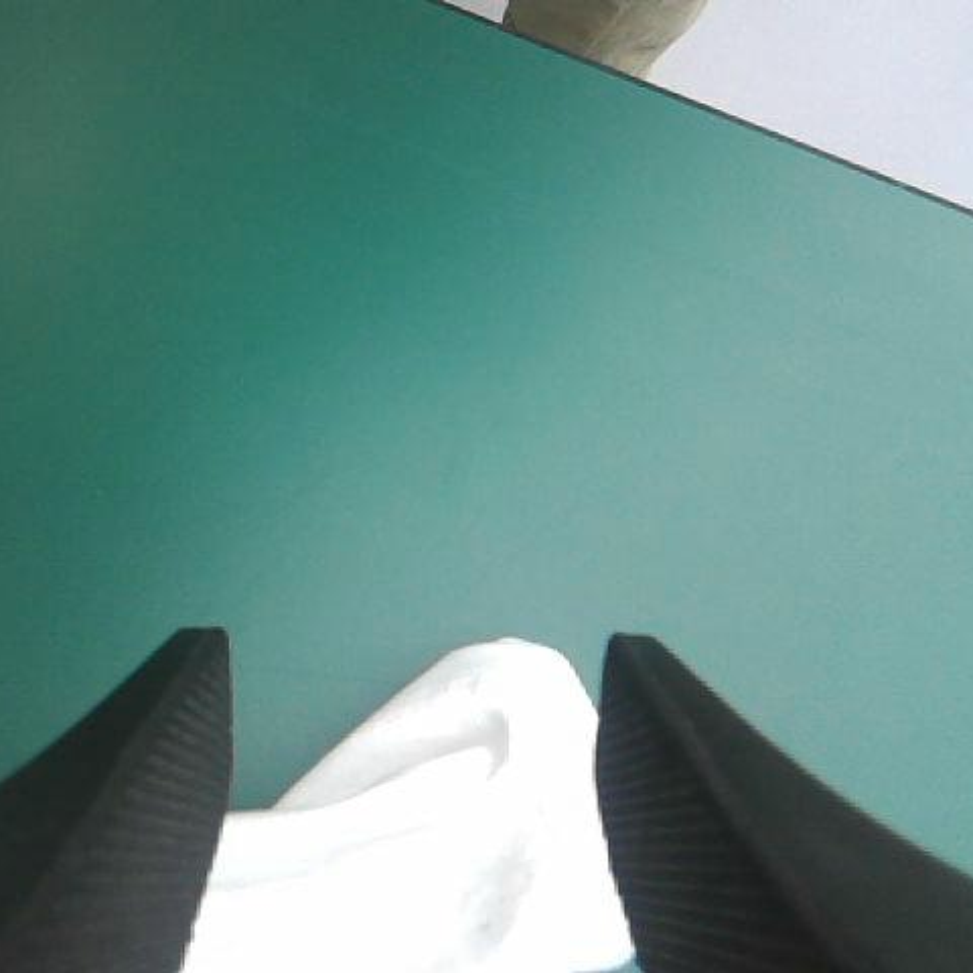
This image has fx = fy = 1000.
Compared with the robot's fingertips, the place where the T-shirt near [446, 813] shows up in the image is lower.
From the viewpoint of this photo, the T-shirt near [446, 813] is 0.270 m away.
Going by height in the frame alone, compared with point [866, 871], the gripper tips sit higher.
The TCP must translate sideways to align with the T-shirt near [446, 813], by 0.010 m to the right.
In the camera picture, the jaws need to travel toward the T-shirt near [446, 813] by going down.
